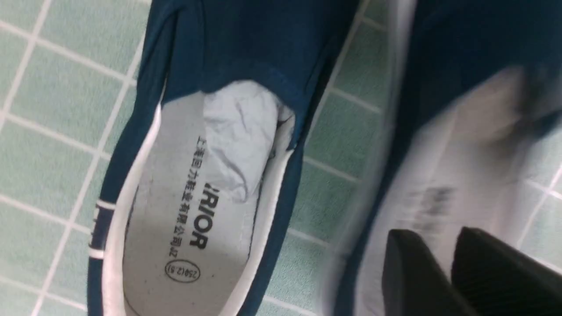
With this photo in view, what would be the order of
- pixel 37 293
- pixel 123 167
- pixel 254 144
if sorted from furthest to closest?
pixel 37 293, pixel 254 144, pixel 123 167

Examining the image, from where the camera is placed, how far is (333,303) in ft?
0.76

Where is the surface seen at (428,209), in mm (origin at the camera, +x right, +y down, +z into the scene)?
(82, 26, 227)

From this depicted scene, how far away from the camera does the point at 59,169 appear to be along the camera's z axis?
0.21 m

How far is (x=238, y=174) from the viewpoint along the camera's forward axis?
189mm

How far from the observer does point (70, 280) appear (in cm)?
21.6

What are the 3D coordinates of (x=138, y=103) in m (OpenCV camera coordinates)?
(-0.057, -0.023, 0.156)

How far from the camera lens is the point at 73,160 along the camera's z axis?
8.29 inches

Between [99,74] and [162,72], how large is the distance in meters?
0.07

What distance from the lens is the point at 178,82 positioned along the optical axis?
158 millimetres

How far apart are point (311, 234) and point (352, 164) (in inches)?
1.82

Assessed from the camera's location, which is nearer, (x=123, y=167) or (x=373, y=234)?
(x=123, y=167)

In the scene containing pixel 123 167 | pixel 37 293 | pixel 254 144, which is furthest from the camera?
pixel 37 293

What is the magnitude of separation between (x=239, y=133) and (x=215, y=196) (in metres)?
0.04

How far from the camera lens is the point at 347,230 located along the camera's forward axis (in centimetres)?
23.0

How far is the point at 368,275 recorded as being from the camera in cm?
23.1

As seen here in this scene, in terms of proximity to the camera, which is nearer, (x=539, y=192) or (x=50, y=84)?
(x=50, y=84)

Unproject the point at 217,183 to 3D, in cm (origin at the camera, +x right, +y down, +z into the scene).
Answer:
(-3.2, 1.0, 19.4)

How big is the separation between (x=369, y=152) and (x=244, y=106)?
3.37 inches

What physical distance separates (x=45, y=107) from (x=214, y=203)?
10.2 cm

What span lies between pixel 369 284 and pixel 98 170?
164 mm

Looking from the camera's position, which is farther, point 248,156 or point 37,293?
point 37,293

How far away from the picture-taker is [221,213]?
7.77 inches
